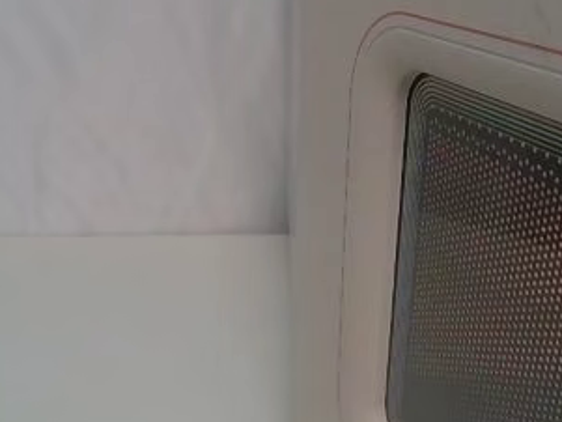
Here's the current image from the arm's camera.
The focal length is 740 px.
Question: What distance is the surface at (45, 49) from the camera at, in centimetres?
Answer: It's 52.0 centimetres away.

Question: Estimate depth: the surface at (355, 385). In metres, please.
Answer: It's roughly 0.271 metres from the lens.

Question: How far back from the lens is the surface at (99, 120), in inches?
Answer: That's 21.3 inches.

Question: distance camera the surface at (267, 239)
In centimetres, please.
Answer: It's roughly 56.7 centimetres from the lens.

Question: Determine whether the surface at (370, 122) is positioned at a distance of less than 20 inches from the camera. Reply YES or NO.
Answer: YES

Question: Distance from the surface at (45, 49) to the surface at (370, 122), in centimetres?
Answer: ~35.9 centimetres

